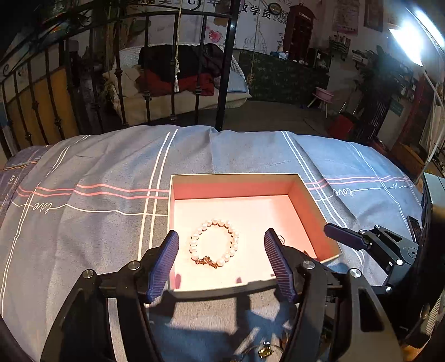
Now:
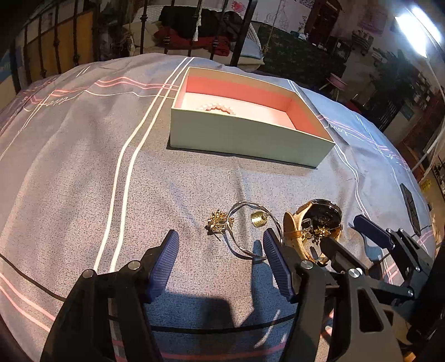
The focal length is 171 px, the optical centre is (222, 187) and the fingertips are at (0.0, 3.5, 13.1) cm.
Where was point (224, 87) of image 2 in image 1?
[216, 189]
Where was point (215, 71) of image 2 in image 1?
[203, 174]
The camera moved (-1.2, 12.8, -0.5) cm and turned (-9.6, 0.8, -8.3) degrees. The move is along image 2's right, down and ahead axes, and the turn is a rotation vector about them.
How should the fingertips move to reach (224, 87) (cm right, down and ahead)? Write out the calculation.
In image 1: (216, 189)
Lens distortion: too large to triangulate
Estimated depth ≈ 25.4 cm
Right of the camera ≈ 0.3 cm
Down from the camera ≈ -16.8 cm
Offset = (right, down, depth) − fingertips = (0.3, -16.8, 25.4) − (0.0, 3.5, 13.1) = (0.3, -20.3, 12.3) cm
Would the fingertips close on that exact spot? no
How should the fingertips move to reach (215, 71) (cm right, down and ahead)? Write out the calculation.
In image 1: (203, 174)
Lens distortion: too large to triangulate
Estimated depth ≈ 22.8 cm
Right of the camera ≈ -1.1 cm
Down from the camera ≈ -18.6 cm
Offset = (right, down, depth) − fingertips = (-1.1, -18.6, 22.8) − (0.0, 3.5, 13.1) = (-1.1, -22.1, 9.7) cm
Would the fingertips close on that exact spot? no
